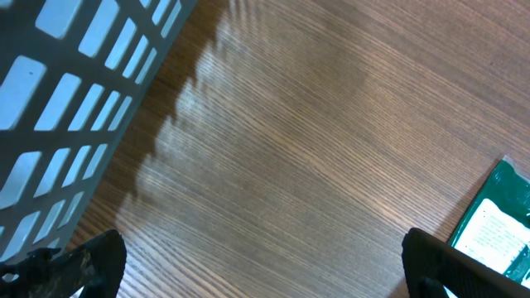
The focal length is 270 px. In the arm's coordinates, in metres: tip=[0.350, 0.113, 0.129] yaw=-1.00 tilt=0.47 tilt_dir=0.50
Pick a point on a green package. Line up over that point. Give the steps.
Green package: at (490, 237)
Where the gripper would land: (259, 189)
Error right in the picture ≈ 0.217 m
Error up in the picture ≈ -0.044 m
Picture right, in the arm's axes = (cos(yaw), sin(yaw)) = (cos(-1.00), sin(-1.00)) = (0.540, -0.841)
Picture up, in the arm's axes = (-sin(yaw), cos(yaw)) = (0.841, 0.540)
Move = error right · picture right + error up · picture up = 0.217 · (0.540, -0.841) + (-0.044) · (0.841, 0.540) = (0.080, -0.206) m
Goal = tip + move = (0.350, 0.113) + (0.080, -0.206) = (0.430, -0.093) m
Length of the move = √(0.080² + (-0.206)²) = 0.221 m
Lined up before the move (within 0.02 m)? 0.221 ≥ 0.02, so no
